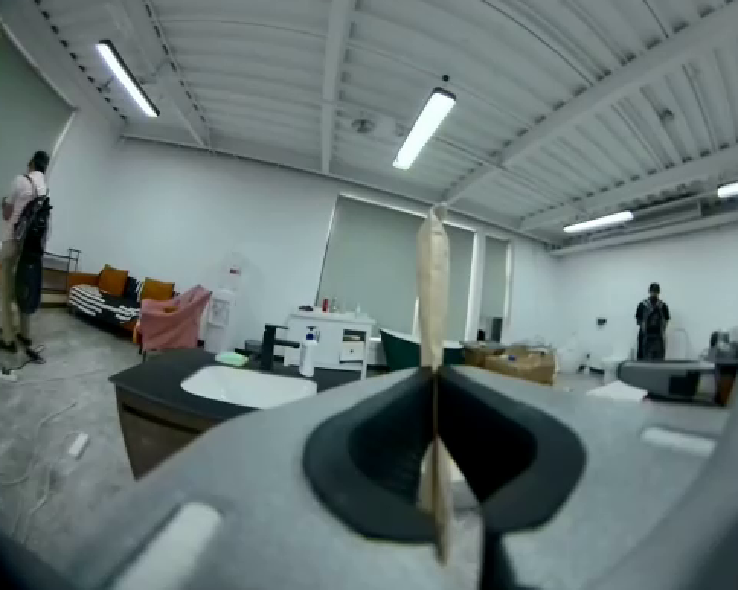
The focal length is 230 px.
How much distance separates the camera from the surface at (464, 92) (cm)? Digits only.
133.4
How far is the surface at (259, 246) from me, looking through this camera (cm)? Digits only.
311.7
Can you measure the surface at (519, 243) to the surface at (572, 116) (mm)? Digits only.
3243
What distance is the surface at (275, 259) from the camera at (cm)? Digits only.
316.8
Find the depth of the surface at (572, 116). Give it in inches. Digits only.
38.8
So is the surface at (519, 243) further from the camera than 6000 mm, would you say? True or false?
False
